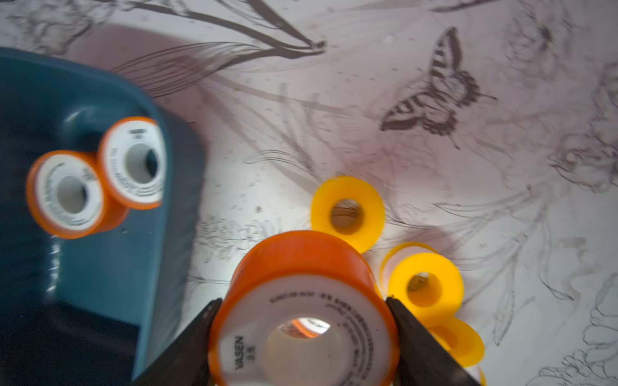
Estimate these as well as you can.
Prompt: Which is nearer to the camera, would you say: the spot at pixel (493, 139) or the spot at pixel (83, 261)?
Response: The spot at pixel (493, 139)

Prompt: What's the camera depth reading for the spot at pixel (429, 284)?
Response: About 18.6 cm

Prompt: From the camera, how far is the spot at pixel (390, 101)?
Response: About 18.2 cm

